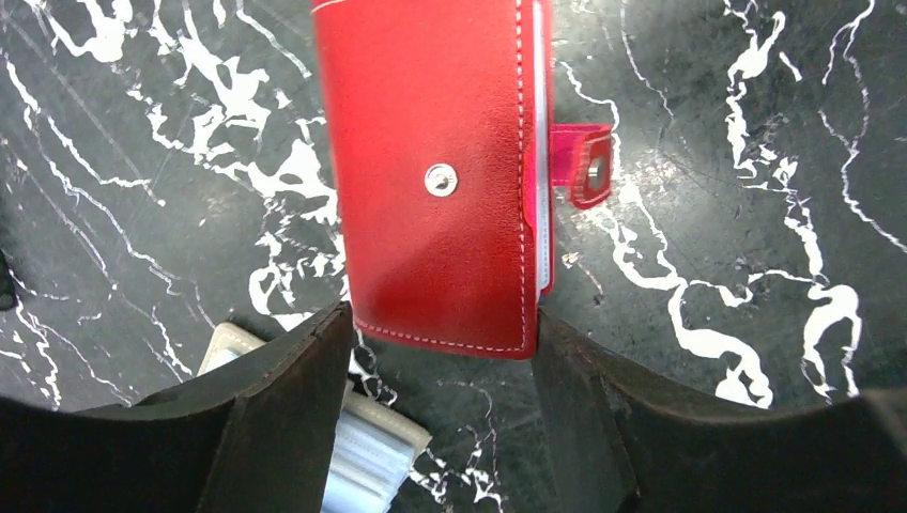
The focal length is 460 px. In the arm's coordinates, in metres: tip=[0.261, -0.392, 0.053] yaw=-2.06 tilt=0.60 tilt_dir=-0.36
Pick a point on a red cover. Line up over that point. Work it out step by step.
Red cover: at (426, 61)
Spot straight below the gripper: (437, 315)
Offset right in the image ≈ -0.001 m
Offset up in the image ≈ 0.074 m
Image right, in the arm's axes = (cos(yaw), sin(yaw)) = (cos(-2.06), sin(-2.06)) = (-0.470, -0.883)
Image up, in the arm's axes = (-sin(yaw), cos(yaw)) = (0.883, -0.470)
Move = offset right · image right + offset up · image up = -0.001 · (-0.470, -0.883) + 0.074 · (0.883, -0.470) = (0.066, -0.034) m
New position = tip + move = (0.261, -0.392) + (0.066, -0.034) = (0.327, -0.426) m
Distance to move = √(0.066² + (-0.034)²) = 0.074 m
Lined up to begin with (within 0.02 m)? 0.074 ≥ 0.02, so no
